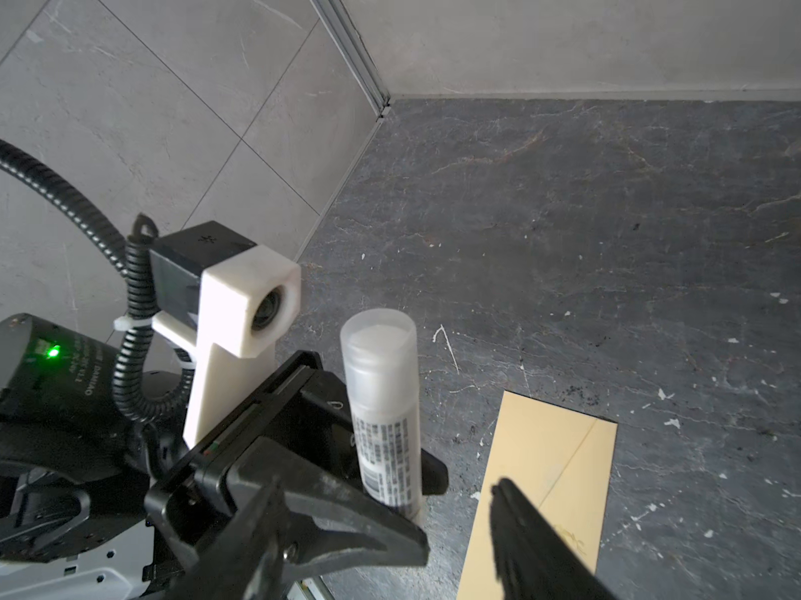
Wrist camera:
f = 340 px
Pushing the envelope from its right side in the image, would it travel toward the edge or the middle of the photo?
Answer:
The middle.
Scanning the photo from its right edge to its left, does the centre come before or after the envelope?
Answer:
After.
